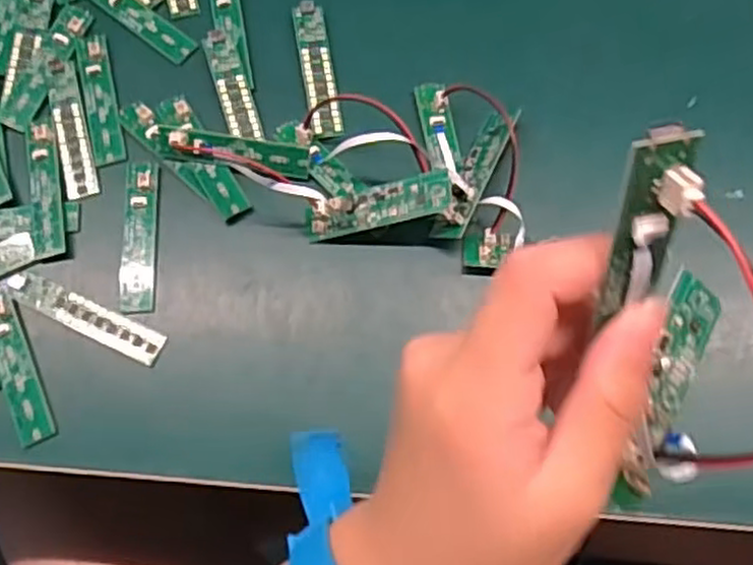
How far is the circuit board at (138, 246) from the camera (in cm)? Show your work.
Edges: (141, 161), (135, 314)
Physical span ≈ 8.2 cm
Apparent span = √((141 - 135)² + (314 - 161)²) = 153 px
Focal length ≈ 740 px
Distance from the camera = focal length · physical span / apparent span = 740 · 8.2 / 153 = 39.7 cm
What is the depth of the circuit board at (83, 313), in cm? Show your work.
Edges: (5, 279), (160, 352)
Physical span ≈ 8.8 cm
Apparent span = √((160 - 5)² + (352 - 279)²) = 171 px
Distance from the camera = focal length · physical span / apparent span = 740 · 8.8 / 171 = 38.1 cm
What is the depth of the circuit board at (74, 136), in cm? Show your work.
Edges: (54, 56), (85, 197)
Physical span ≈ 8.2 cm
Apparent span = √((85 - 54)² + (197 - 56)²) = 144 px
Distance from the camera = focal length · physical span / apparent span = 740 · 8.2 / 144 = 42.1 cm
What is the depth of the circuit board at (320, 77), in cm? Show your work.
Edges: (304, 0), (329, 137)
Physical span ≈ 7.9 cm
Apparent span = √((329 - 304)² + (137 - 0)²) = 139 px
Distance from the camera = focal length · physical span / apparent span = 740 · 7.9 / 139 = 42.1 cm
